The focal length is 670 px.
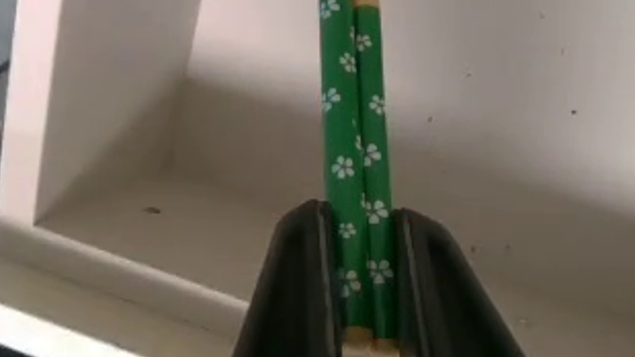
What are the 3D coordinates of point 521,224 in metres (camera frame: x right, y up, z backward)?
(0.112, -0.026, -0.369)

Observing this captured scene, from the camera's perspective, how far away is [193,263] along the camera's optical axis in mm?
286

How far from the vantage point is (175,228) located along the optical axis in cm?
32.1

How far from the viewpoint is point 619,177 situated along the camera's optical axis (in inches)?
14.03

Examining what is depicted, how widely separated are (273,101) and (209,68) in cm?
4.2

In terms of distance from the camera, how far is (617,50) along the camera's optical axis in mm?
349

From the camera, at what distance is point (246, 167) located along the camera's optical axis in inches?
15.59

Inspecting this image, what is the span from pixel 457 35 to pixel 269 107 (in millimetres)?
110

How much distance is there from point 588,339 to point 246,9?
25.2 cm

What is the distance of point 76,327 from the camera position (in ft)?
0.796

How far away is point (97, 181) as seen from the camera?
33.0 centimetres

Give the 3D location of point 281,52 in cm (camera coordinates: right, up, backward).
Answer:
(-2.0, 7.0, -38.5)

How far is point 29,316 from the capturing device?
24.1 centimetres

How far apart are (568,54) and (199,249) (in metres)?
0.212

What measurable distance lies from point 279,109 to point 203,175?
2.37 inches

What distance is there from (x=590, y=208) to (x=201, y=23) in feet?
0.786

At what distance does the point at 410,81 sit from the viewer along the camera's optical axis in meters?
0.372

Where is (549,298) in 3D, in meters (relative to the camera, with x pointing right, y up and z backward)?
(0.128, -0.066, -0.366)
